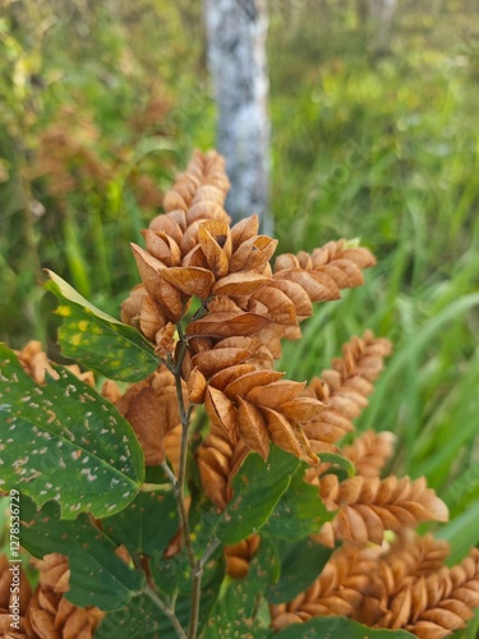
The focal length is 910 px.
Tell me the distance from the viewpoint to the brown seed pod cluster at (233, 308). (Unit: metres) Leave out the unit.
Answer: 0.38
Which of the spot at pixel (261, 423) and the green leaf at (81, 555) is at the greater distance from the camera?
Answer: green leaf at (81, 555)
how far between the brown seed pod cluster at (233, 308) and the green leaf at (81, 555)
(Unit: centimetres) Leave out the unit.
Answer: 14
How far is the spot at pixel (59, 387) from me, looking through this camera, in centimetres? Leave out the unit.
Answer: 39
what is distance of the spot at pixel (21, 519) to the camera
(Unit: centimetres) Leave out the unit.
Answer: 43
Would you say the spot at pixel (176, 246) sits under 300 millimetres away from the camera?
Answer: No.
